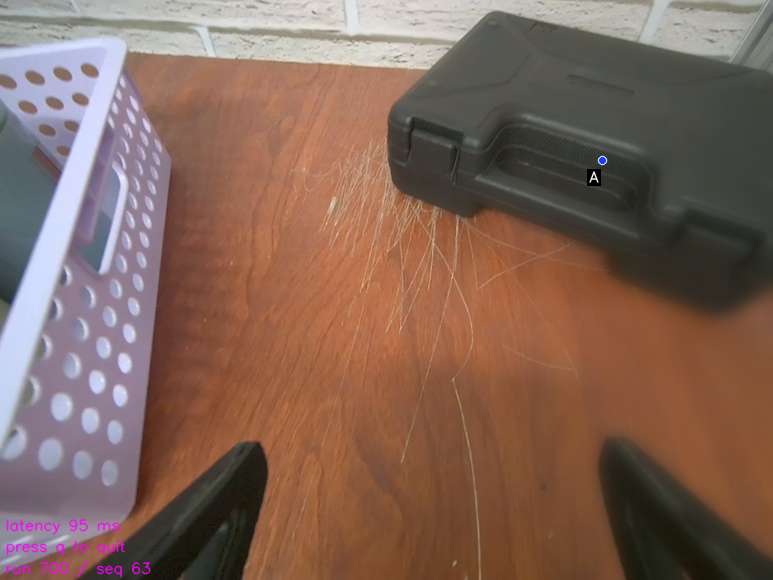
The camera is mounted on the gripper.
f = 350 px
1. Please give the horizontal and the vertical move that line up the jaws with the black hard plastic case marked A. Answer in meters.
right: 0.092; up: 0.047
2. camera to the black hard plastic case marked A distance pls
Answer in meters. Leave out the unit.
0.198
